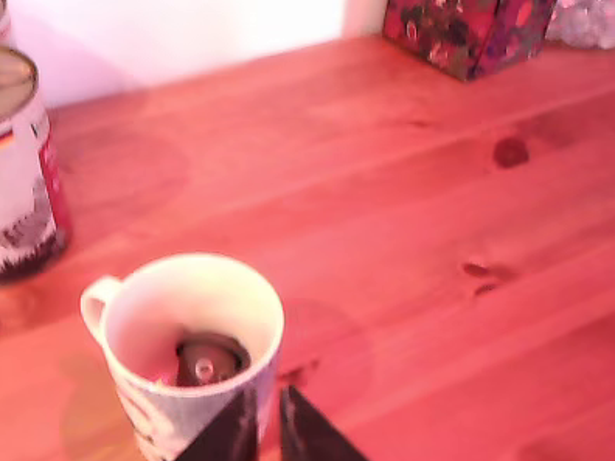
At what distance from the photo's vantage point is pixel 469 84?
63.4 cm

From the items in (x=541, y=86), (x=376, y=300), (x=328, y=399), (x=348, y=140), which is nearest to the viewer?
(x=328, y=399)

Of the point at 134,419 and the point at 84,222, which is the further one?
the point at 84,222

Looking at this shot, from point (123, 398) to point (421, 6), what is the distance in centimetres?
47.4

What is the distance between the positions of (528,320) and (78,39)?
390 mm

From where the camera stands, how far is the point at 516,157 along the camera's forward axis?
554mm

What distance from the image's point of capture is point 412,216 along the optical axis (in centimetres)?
49.3

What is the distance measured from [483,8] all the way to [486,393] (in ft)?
1.123

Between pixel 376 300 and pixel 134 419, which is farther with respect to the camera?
pixel 376 300

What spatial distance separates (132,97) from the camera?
58.9cm

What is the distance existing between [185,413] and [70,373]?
0.400 feet

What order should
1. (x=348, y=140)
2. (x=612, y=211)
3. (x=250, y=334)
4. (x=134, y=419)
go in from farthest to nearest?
(x=348, y=140), (x=612, y=211), (x=250, y=334), (x=134, y=419)

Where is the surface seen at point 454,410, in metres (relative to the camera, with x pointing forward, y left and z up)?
(0.375, -0.076, -0.095)

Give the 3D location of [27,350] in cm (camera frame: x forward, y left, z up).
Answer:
(38.2, 15.8, -6.8)

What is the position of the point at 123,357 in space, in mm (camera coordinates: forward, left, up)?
(310, 83, -58)

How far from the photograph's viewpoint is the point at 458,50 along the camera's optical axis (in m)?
0.627

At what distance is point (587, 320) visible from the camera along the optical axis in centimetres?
43.0

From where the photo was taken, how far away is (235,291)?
1.097 ft

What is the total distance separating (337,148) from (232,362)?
0.818 ft

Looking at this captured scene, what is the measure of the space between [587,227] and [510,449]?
0.196m

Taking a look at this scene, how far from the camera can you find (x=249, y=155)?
0.535 meters

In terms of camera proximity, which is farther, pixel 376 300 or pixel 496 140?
pixel 496 140

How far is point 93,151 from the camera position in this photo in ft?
1.726
